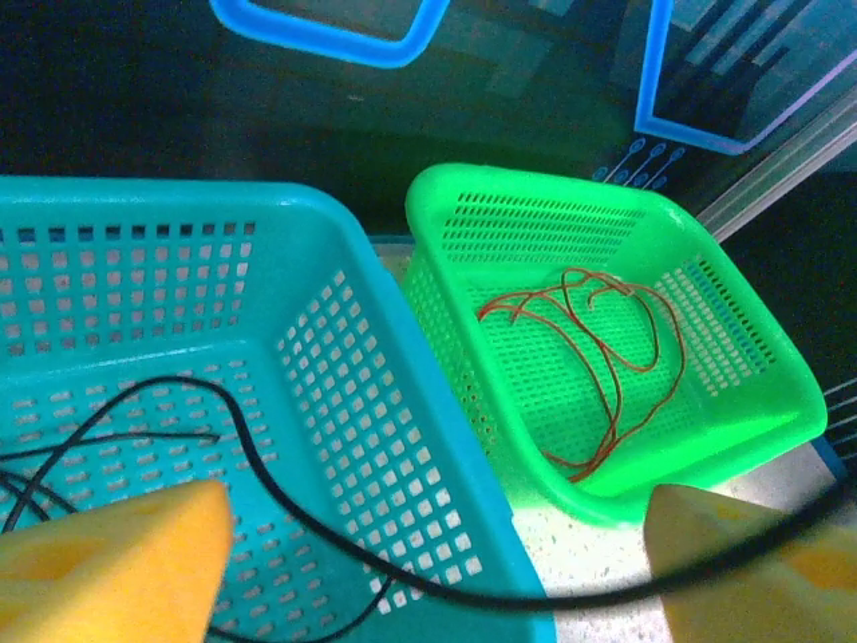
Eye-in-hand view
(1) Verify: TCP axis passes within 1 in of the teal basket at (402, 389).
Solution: nope
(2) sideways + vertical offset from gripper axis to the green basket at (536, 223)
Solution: right: 3.4 in and down: 2.3 in
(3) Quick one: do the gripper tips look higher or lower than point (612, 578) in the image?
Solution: higher
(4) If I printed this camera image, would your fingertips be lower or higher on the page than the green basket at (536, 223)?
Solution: lower
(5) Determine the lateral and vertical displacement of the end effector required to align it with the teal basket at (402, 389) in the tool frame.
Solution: left: 0.7 in and down: 2.9 in
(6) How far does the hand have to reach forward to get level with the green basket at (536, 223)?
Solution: 15.1 in
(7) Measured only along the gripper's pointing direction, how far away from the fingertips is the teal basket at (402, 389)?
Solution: 5.7 in
